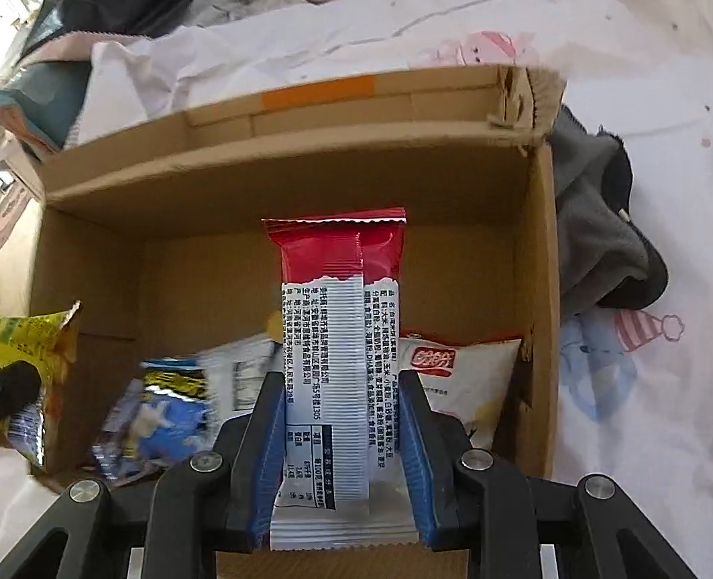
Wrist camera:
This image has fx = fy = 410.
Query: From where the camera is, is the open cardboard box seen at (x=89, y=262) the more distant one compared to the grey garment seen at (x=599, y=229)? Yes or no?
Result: yes
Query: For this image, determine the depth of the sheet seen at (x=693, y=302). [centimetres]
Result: The camera is 21 centimetres from the sheet seen at (x=693, y=302).
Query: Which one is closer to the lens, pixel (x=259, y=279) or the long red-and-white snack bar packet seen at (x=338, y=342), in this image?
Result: The long red-and-white snack bar packet seen at (x=338, y=342) is nearer the lens.
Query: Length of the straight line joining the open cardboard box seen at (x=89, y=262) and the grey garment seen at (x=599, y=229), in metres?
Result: That's roughly 0.33 metres.
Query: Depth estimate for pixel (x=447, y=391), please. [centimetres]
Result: 18 centimetres, roughly.
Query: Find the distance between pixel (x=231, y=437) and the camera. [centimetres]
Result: Approximately 9 centimetres.
